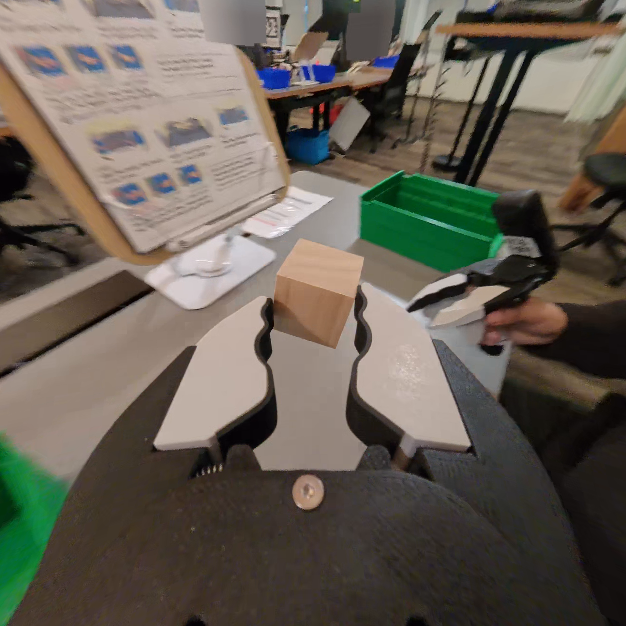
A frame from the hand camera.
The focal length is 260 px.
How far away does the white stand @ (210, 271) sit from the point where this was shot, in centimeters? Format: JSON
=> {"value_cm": 53.0}
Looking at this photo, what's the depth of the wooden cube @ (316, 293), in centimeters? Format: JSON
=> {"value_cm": 12.6}
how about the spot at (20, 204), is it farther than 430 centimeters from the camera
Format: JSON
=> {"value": false}
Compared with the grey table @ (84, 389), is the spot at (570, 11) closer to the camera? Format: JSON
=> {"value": false}
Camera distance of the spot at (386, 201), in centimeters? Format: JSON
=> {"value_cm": 68.0}
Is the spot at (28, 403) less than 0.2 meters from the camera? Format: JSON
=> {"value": false}
